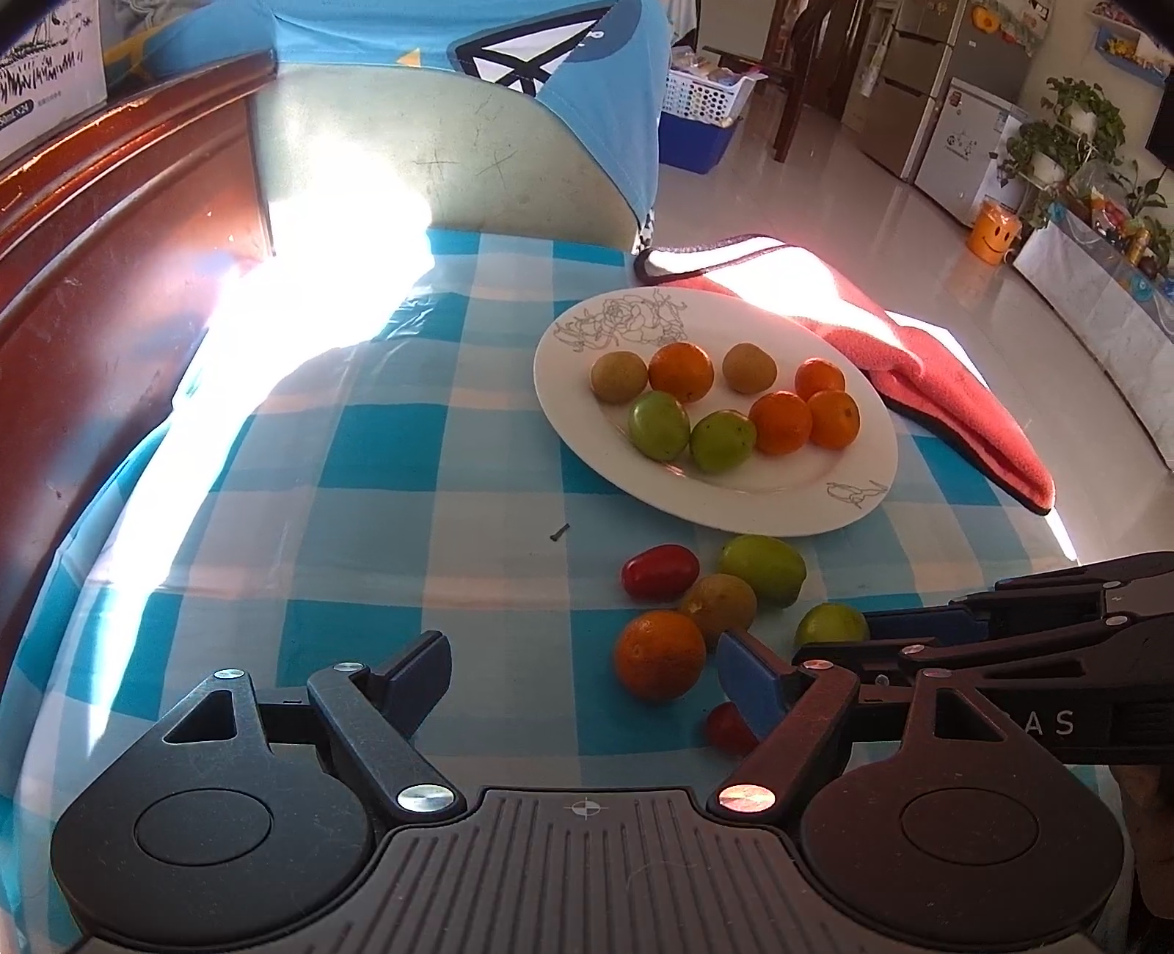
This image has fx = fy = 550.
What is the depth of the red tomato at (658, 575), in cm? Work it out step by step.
Actual size ≈ 3.2 cm
Opposite edges: (626, 592), (697, 557)
Size in the image = sqrt((697 - 626)^2 + (592 - 557)^2) = 79 px
Distance from the camera = focal length * actual size / size in the image = 550 * 3.2 / 79 = 22.3 cm
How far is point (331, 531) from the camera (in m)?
0.22
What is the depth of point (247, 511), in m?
0.22
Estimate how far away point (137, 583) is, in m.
0.19
